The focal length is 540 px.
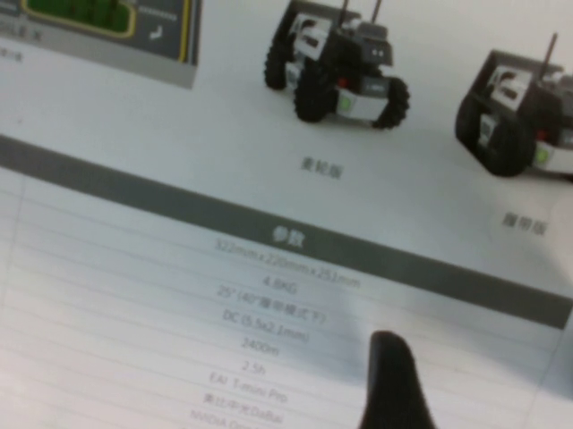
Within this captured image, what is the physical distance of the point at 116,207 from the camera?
133mm

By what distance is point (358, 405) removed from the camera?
133 mm

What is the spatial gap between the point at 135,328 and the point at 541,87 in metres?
0.110

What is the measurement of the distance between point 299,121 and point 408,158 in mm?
26

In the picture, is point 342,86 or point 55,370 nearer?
point 342,86

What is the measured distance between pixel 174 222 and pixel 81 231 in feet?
0.078

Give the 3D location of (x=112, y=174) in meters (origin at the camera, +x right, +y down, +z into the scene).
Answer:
(-0.042, -0.013, 0.132)

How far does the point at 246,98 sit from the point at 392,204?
0.042 metres

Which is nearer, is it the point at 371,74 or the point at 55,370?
the point at 371,74

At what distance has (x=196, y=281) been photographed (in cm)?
13.3

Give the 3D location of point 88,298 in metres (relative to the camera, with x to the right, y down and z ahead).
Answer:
(-0.049, 0.018, 0.138)

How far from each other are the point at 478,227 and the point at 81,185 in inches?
3.73

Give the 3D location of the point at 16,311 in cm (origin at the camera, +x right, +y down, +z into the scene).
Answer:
(-6.9, 2.2, 14.1)

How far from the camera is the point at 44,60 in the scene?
13.1 centimetres

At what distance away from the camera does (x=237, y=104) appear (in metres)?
0.126

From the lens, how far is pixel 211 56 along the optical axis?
0.410 feet

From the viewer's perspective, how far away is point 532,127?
119mm

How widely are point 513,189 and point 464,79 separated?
0.088 feet

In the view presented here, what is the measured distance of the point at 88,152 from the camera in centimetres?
13.2

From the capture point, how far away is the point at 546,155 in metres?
0.120
